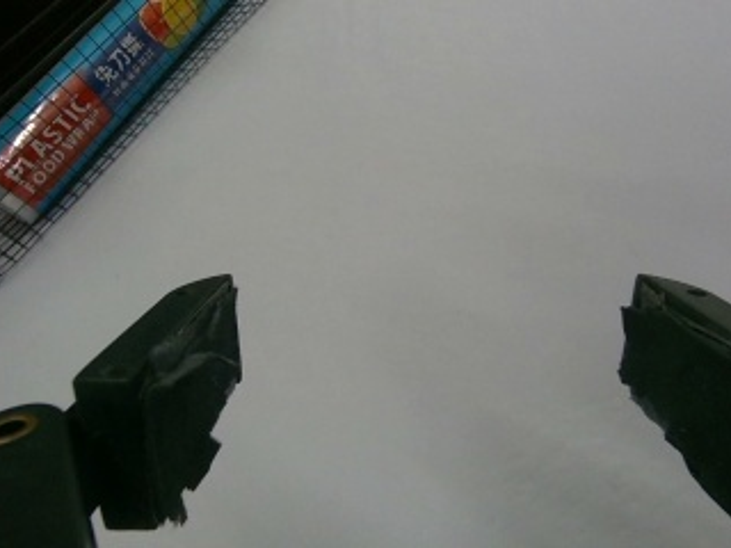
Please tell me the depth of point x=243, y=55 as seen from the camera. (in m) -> 0.395
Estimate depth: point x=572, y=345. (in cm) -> 17.3
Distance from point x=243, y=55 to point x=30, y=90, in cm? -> 15.2
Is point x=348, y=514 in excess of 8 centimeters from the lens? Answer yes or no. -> yes
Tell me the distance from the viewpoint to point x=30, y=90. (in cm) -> 36.4
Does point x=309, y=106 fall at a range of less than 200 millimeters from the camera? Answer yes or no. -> no
